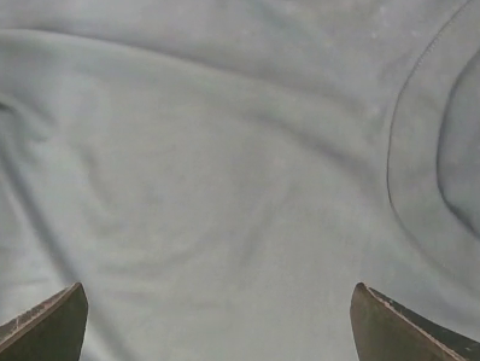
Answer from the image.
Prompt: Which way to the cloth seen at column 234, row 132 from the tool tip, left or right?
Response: Right.

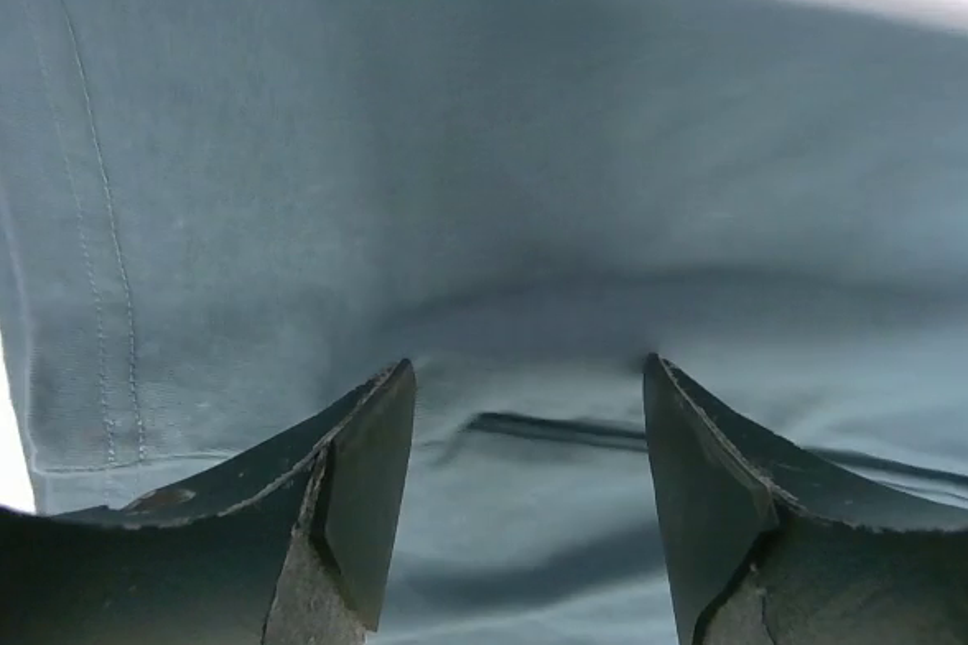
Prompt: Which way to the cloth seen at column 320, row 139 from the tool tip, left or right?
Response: Left.

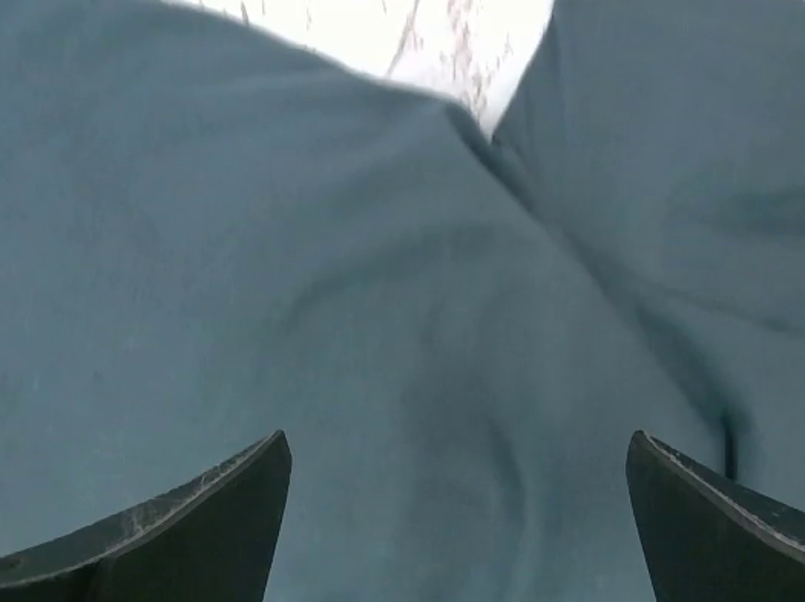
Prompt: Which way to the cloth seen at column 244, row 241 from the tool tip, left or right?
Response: Left.

